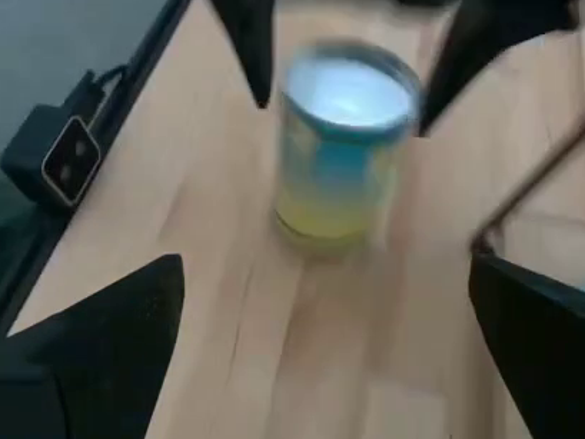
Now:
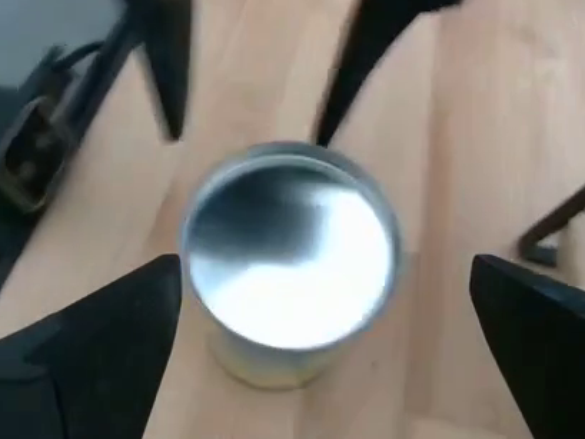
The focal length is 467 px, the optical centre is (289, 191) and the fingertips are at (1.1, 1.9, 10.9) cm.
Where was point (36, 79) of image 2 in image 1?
[76, 97]
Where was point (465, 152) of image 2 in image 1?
[434, 163]
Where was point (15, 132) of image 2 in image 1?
[59, 142]
